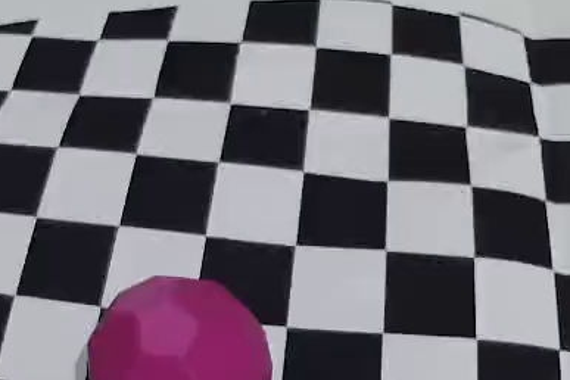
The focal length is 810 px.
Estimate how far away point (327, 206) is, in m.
0.185
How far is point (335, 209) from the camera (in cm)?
18.4
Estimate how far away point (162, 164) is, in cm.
19.0
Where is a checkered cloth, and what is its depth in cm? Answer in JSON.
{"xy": [442, 201], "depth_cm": 18.6}
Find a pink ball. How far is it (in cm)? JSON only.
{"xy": [177, 349], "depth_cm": 13.2}
